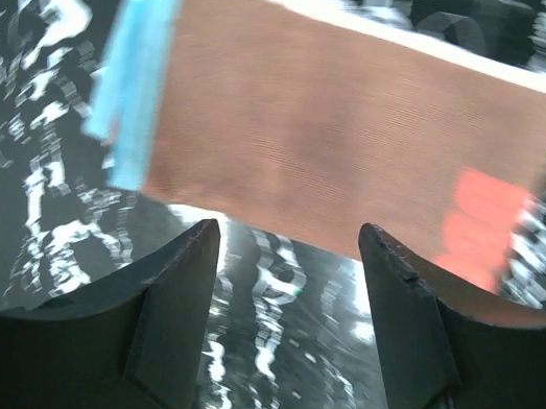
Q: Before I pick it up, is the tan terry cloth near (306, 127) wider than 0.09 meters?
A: yes
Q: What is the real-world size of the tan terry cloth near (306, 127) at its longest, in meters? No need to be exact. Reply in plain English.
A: Along its longest axis, the tan terry cloth near (306, 127) measures 0.21 meters.
